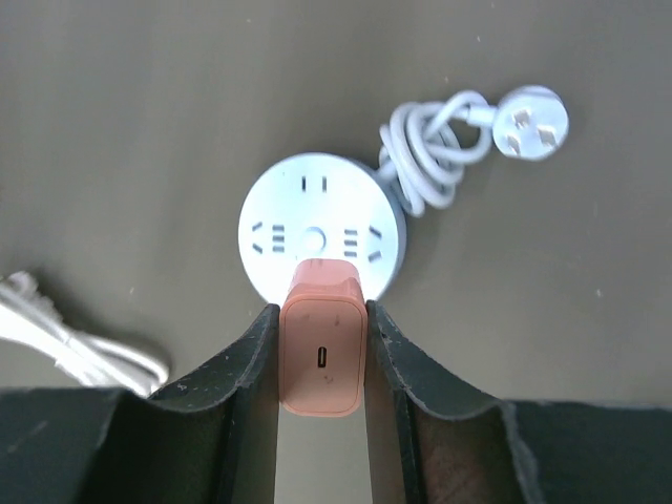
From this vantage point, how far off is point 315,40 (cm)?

25.8 centimetres

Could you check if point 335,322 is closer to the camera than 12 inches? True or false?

True

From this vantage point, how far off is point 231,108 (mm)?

278 millimetres

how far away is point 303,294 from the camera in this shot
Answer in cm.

12.7 centimetres

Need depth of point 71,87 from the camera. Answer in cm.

30.7 centimetres

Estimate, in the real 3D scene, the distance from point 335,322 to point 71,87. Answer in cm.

30.7 centimetres

